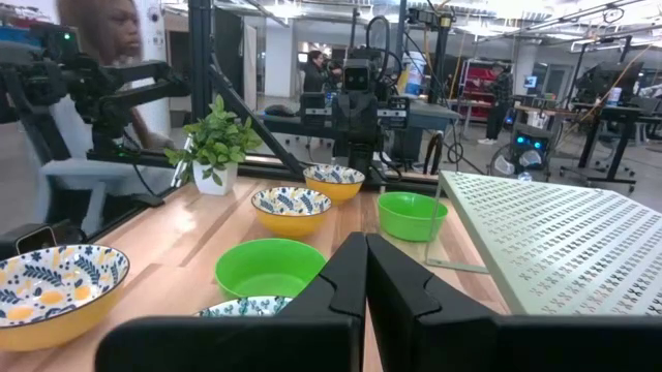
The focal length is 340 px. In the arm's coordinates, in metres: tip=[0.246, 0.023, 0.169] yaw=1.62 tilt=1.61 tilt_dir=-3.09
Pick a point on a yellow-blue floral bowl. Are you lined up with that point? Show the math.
Yellow-blue floral bowl: pixel (60, 280)
Spot straight below the gripper: below the picture
Gap right in the picture ≈ -0.266 m
Gap up in the picture ≈ 0.187 m
Picture right, in the arm's axes = (cos(yaw), sin(yaw)) = (cos(1.62), sin(1.62)) = (-0.049, 0.999)
Picture up, in the arm's axes = (-sin(yaw), cos(yaw)) = (-0.999, -0.049)
Move = gap right * picture right + gap up * picture up = -0.266 * (-0.049, 0.999) + 0.187 * (-0.999, -0.049) = (-0.174, -0.275) m
Goal = tip + move = (0.246, 0.023) + (-0.174, -0.275) = (0.072, -0.252) m
Distance to move = sqrt((-0.174)^2 + (-0.275)^2) = 0.325 m
Lined up (within 0.02 m)? 0.325 >= 0.02, so no
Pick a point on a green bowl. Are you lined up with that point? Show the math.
Green bowl: pixel (270, 267)
Spot straight below the gripper: below the picture
Gap right in the picture ≈ -0.070 m
Gap up in the picture ≈ 0.262 m
Picture right, in the arm's axes = (cos(yaw), sin(yaw)) = (cos(1.62), sin(1.62)) = (-0.049, 0.999)
Picture up, in the arm's axes = (-sin(yaw), cos(yaw)) = (-0.999, -0.049)
Move = gap right * picture right + gap up * picture up = -0.070 * (-0.049, 0.999) + 0.262 * (-0.999, -0.049) = (-0.258, -0.083) m
Goal = tip + move = (0.246, 0.023) + (-0.258, -0.083) = (-0.012, -0.060) m
Distance to move = sqrt((-0.258)^2 + (-0.083)^2) = 0.271 m
Lined up (within 0.02 m)? 0.271 >= 0.02, so no
